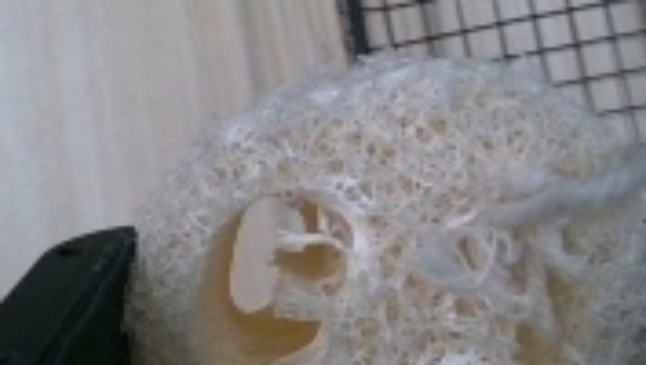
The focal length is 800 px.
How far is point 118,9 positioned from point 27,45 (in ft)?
0.117

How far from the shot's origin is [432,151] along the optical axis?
0.075m

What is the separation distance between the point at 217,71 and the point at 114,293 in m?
0.210

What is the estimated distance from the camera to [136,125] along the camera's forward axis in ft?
0.930

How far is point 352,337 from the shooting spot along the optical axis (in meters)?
0.077

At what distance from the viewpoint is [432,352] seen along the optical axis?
77 millimetres

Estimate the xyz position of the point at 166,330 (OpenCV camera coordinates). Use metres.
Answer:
(-0.017, 0.016, 0.083)

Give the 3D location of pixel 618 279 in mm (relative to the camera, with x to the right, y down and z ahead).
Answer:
(29, 10, 80)

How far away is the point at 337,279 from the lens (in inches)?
3.08

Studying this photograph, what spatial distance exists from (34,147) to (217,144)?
0.736ft

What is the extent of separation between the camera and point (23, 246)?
0.914ft

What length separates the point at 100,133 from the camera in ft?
0.929

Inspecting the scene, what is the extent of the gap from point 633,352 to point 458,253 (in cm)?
2.3

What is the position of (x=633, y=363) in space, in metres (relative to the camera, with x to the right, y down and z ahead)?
(0.032, 0.019, 0.082)

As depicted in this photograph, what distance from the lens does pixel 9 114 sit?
0.284 meters

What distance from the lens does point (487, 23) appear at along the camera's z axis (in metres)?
0.288

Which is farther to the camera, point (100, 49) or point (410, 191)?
point (100, 49)

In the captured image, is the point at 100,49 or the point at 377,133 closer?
the point at 377,133

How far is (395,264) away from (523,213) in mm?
13
